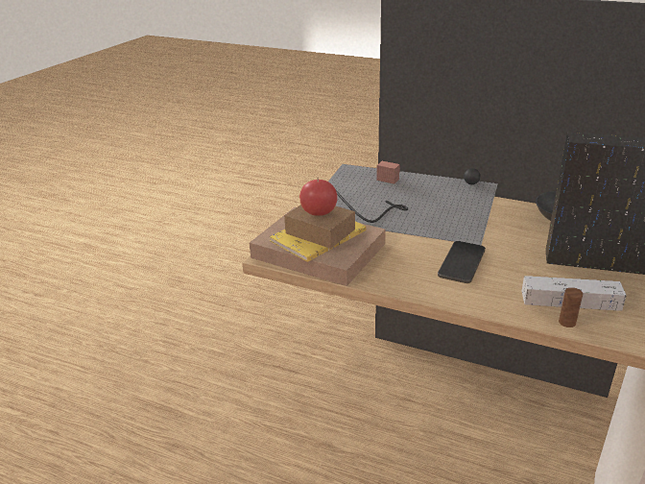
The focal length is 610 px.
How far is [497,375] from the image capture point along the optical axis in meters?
2.21

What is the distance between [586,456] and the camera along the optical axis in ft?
6.19

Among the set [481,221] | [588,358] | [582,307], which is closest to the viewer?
[582,307]

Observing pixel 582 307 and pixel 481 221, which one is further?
pixel 481 221

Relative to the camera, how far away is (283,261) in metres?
1.26

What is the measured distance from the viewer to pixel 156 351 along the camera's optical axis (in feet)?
7.85

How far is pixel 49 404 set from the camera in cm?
217.7

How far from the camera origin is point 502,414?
6.724 feet

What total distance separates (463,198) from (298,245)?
0.49 meters

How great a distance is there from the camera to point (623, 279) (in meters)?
1.20

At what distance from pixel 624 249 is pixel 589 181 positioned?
6.55 inches

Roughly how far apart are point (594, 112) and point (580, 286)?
752mm

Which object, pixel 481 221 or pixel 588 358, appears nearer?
pixel 481 221

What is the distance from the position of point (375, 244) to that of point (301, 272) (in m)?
0.17

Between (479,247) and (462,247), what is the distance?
37mm

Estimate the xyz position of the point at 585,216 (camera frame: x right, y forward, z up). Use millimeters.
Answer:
(516, 1179, 50)

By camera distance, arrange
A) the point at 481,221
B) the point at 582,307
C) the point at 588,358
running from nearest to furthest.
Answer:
the point at 582,307, the point at 481,221, the point at 588,358

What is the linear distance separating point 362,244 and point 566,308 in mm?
422

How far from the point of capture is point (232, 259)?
2.94 metres

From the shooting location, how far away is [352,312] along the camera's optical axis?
8.396 feet

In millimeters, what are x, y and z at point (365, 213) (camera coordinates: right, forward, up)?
(102, 1462, 68)

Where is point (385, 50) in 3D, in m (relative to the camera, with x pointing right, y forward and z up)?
(0.189, 1.832, 0.576)
